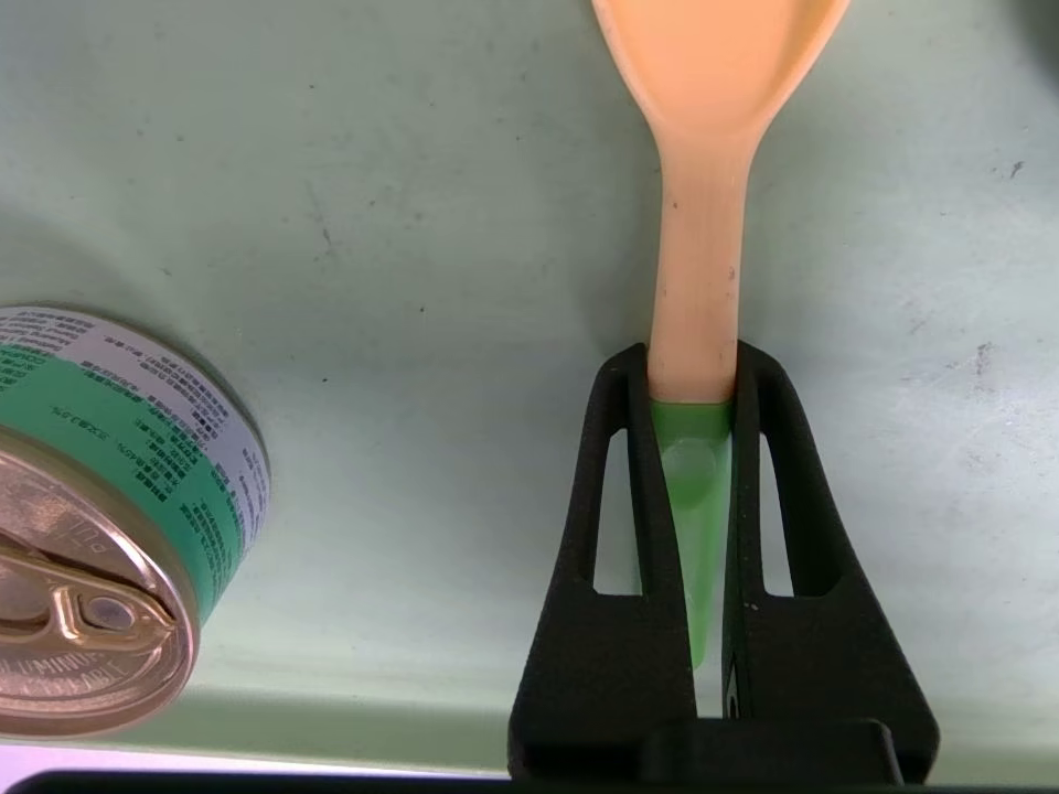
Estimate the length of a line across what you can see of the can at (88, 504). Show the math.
Real span ≈ 6.8 cm
Edge pixels: (88, 313), (88, 732)
Span in the image = 732 - 313 = 419 px
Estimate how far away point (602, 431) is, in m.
0.10
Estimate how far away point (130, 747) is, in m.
0.16
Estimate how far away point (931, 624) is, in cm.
15.4
